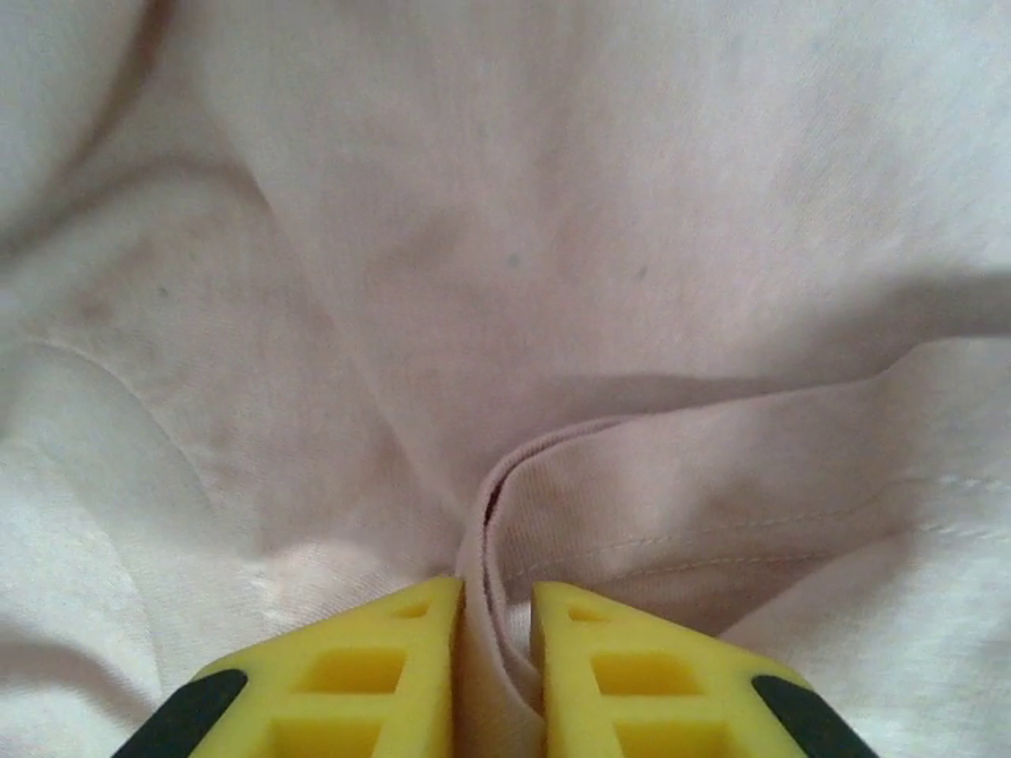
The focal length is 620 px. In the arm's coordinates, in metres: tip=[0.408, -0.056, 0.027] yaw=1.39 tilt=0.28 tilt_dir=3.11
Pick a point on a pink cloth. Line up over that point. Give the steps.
Pink cloth: at (608, 296)
Going straight down, the gripper lands at: (500, 611)
Error right in the image ~ 0.016 m
Error up in the image ~ 0.047 m
Image right, in the arm's axes = (cos(yaw), sin(yaw)) = (cos(1.39), sin(1.39)) = (0.180, 0.984)
Image up, in the arm's axes = (-sin(yaw), cos(yaw)) = (-0.984, 0.180)
Move = error right * image right + error up * image up = 0.016 * (0.180, 0.984) + 0.047 * (-0.984, 0.180) = (-0.043, 0.024) m
New position = tip + move = (0.408, -0.056) + (-0.043, 0.024) = (0.365, -0.032) m
Distance to move = sqrt((-0.043)**2 + 0.024**2) = 0.049 m
Already lined up (within 0.02 m)? 0.049 >= 0.02, so no
